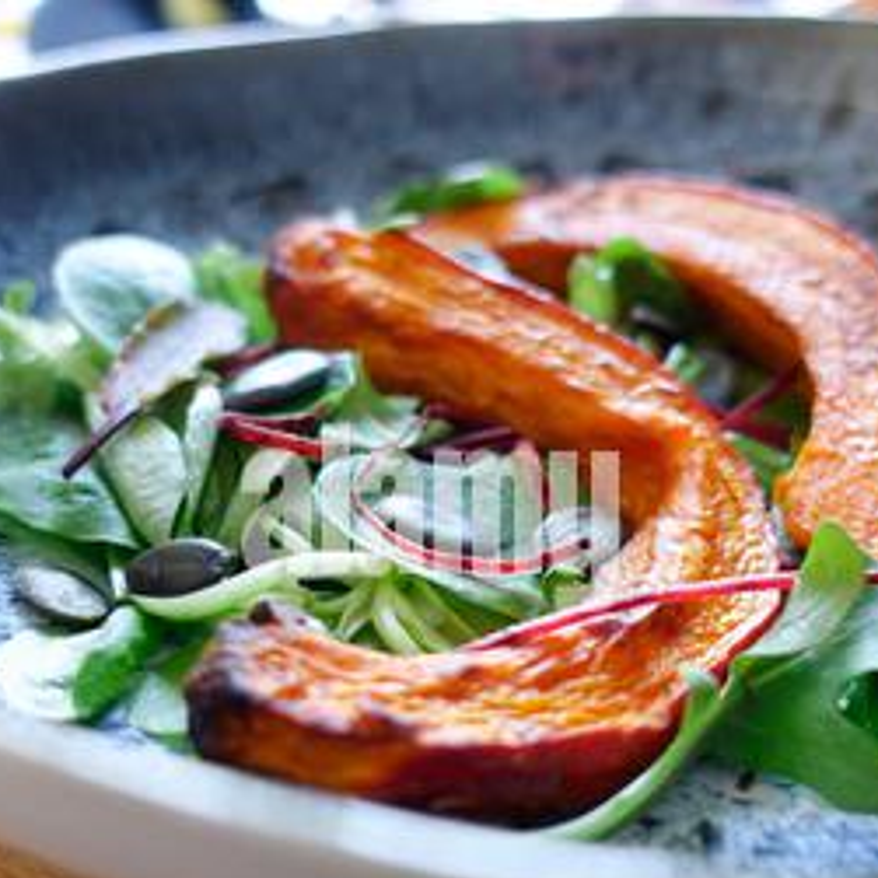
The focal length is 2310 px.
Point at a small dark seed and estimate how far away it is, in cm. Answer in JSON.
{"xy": [180, 568], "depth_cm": 31.8}
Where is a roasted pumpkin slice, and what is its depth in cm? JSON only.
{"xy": [547, 680], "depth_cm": 29.2}
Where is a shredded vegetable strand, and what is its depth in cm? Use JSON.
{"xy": [690, 596], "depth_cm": 30.7}
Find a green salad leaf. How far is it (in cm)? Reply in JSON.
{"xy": [844, 690], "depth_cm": 29.2}
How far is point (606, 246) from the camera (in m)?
0.391
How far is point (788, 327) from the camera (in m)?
0.371
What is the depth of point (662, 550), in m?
0.320
